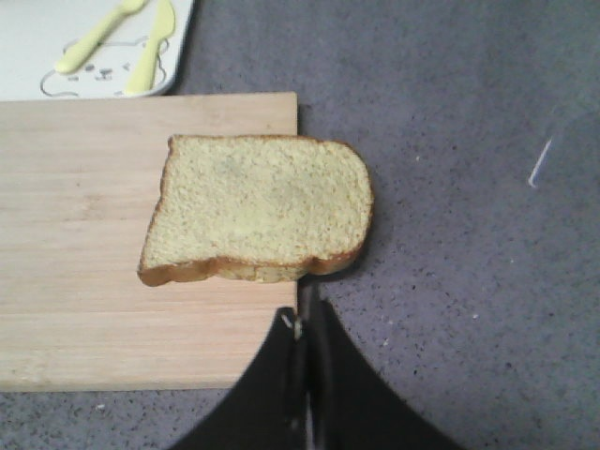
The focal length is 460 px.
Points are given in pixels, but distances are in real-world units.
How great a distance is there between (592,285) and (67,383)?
315mm

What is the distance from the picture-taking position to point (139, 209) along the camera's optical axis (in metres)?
0.32

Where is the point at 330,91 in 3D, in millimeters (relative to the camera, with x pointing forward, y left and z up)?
(411, -30, 109)

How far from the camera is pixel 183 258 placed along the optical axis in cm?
27.6

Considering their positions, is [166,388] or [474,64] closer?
[166,388]

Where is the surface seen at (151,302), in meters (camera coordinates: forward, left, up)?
(0.279, 0.088, -0.053)

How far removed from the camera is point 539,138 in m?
0.37

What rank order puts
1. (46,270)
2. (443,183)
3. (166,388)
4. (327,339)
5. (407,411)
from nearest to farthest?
1. (407,411)
2. (327,339)
3. (166,388)
4. (46,270)
5. (443,183)

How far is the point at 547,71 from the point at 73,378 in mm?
439

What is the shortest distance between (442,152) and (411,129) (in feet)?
0.11

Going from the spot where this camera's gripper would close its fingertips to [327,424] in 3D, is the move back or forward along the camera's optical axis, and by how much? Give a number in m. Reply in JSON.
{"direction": "back", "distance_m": 0.050}

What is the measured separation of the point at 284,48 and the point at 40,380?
34.7 cm

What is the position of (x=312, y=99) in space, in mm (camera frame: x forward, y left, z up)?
(405, -14, 100)

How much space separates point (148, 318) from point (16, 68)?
31.9 centimetres

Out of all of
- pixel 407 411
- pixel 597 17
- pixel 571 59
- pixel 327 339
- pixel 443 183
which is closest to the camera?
pixel 407 411

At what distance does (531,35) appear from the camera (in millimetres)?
451

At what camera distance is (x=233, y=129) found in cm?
36.4

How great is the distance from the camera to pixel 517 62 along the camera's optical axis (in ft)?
1.40

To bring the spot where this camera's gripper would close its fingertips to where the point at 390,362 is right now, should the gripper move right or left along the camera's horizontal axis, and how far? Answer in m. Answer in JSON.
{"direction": "right", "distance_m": 0.051}

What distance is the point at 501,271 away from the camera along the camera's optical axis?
0.980 ft

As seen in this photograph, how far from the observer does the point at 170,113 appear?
378 millimetres

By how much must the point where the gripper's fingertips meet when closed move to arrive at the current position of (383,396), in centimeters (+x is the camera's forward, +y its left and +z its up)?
(-4.3, -1.1, 0.3)

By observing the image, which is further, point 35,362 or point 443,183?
point 443,183

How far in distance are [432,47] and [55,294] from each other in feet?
1.25

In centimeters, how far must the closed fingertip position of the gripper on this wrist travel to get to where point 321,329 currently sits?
2.0

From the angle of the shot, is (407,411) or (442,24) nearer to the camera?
(407,411)

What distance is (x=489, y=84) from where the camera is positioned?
16.04 inches
